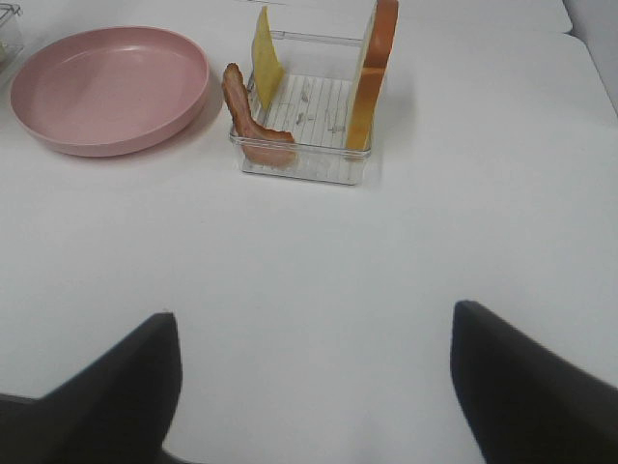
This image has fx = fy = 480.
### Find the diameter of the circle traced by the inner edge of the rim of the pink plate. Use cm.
20 centimetres

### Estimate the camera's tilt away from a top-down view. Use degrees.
37 deg

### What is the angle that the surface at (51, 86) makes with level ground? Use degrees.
12 deg

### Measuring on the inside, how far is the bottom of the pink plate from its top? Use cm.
2 centimetres

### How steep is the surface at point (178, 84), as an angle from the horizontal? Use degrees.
12 deg

